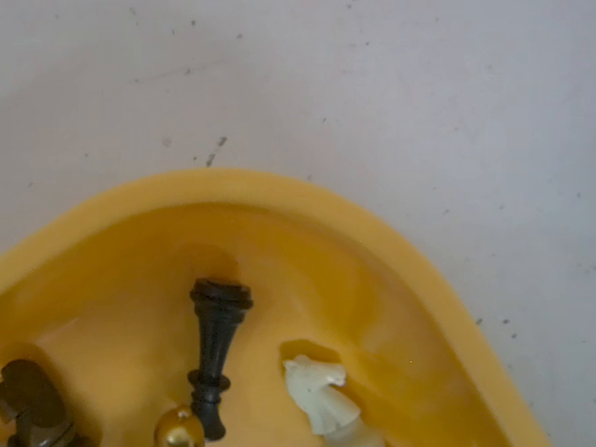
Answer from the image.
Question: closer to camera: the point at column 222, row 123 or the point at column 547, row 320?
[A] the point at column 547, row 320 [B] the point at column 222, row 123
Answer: B

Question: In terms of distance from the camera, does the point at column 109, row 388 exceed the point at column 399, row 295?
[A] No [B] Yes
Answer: B

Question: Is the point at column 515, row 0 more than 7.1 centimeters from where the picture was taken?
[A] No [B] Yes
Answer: B

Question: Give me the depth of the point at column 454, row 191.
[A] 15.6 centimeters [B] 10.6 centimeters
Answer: A

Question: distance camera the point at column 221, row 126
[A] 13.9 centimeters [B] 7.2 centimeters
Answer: A

